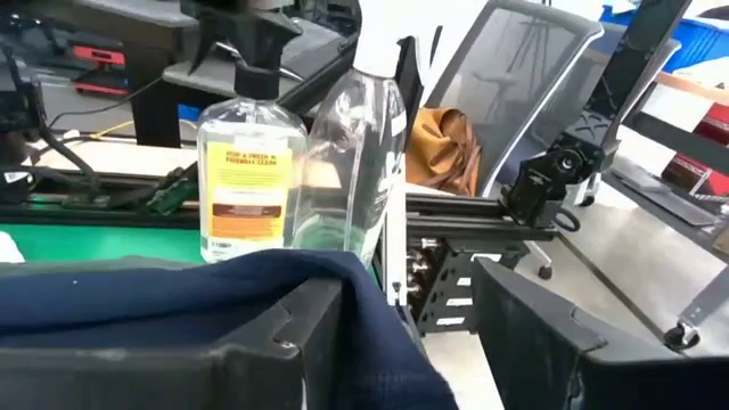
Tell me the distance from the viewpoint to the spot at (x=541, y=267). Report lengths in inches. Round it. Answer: Somewhere near 73 inches.
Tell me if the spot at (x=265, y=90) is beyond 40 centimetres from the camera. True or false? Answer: false
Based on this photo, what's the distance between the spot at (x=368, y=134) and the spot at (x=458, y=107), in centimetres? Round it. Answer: About 89 centimetres apart.
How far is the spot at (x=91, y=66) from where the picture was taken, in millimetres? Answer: 2474 millimetres, roughly.
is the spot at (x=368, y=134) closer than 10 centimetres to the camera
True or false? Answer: false
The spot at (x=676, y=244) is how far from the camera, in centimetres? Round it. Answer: I'd estimate 248 centimetres.
